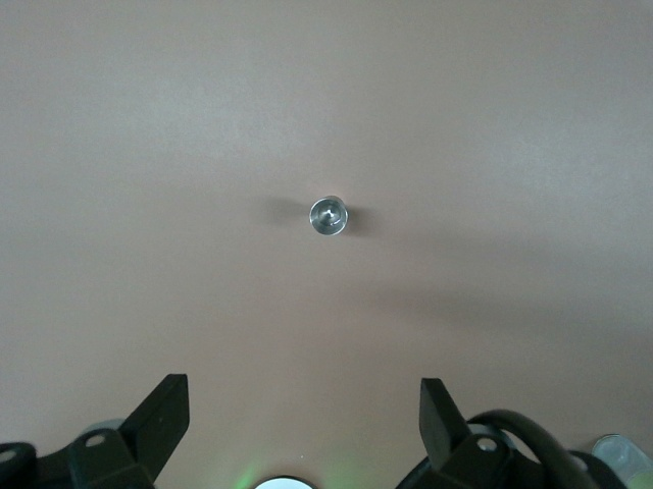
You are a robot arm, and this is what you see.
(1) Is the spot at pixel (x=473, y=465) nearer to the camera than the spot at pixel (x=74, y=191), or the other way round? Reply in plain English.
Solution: The spot at pixel (x=473, y=465) is closer.
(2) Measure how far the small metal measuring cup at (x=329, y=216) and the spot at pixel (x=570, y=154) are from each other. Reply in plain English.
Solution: Looks like 37.9 centimeters.
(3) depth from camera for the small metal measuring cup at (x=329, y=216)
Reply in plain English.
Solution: The camera is 59.1 centimeters from the small metal measuring cup at (x=329, y=216).
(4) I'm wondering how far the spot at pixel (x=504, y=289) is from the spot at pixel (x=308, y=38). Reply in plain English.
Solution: Best guess: 49.3 centimeters.
